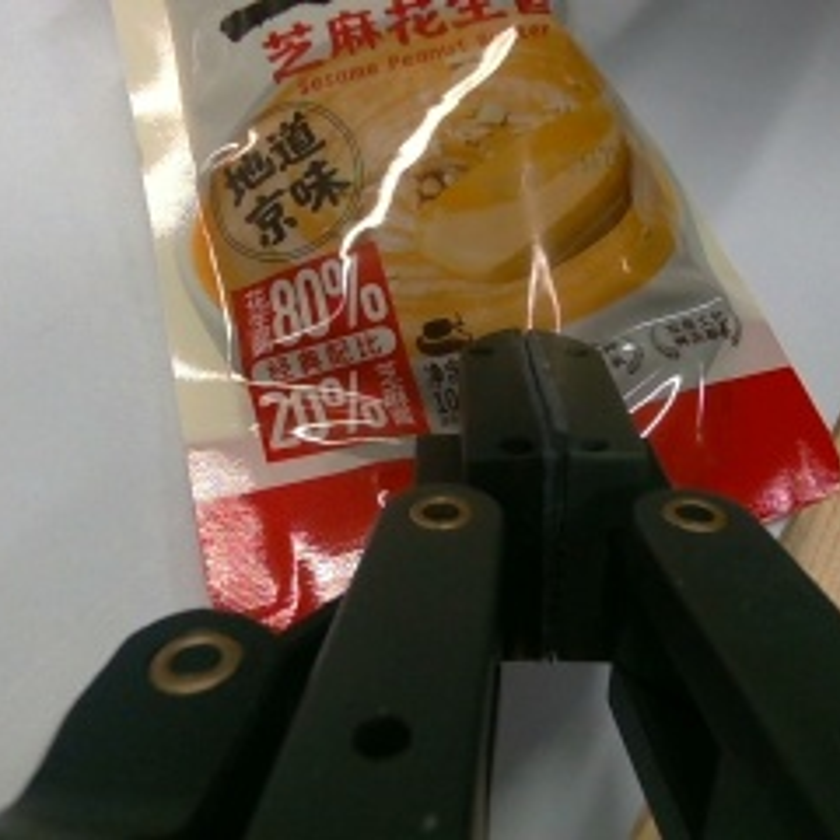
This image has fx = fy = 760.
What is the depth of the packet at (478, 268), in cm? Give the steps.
True size ~ 8.6 cm
Edge pixels: (168, 318), (704, 233)
Size in pixels = sqrt((704 - 168)**2 + (318 - 233)**2) = 543 px
Distance from the camera = focal length * true size / size in pixels = 760 * 8.6 / 543 = 12.0 cm
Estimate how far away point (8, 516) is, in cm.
10.5
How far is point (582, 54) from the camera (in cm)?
11.6
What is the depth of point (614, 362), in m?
0.11
